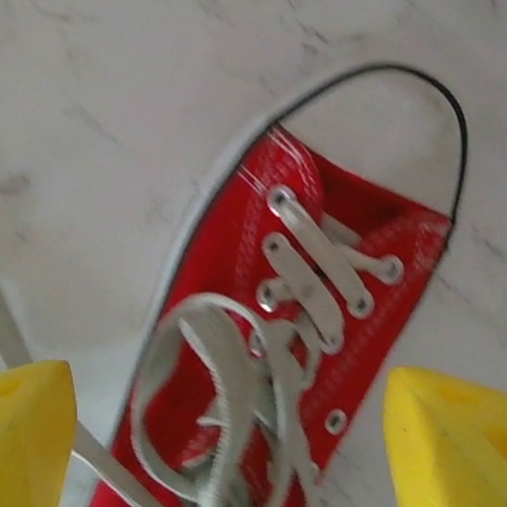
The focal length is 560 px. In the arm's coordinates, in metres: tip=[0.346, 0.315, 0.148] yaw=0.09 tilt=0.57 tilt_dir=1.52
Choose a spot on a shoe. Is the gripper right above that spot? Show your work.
Shoe: pixel (304, 263)
Spot straight below the gripper: (213, 342)
Gap right in the picture ≈ 0.032 m
Gap up in the picture ≈ 0.020 m
Picture right, in the arm's axes = (cos(yaw), sin(yaw)) = (cos(0.09), sin(0.09)) = (0.996, 0.090)
Picture up, in the arm's axes = (-sin(yaw), cos(yaw)) = (-0.090, 0.996)
Move = gap right · picture right + gap up · picture up = 0.032 · (0.996, 0.090) + 0.020 · (-0.090, 0.996) = (0.030, 0.023) m
Goal = tip + move = (0.346, 0.315) + (0.030, 0.023) = (0.376, 0.338) m
Distance to move = √(0.030² + 0.023²) = 0.038 m
Lined up (within 0.02 m)? 0.038 ≥ 0.02, so no
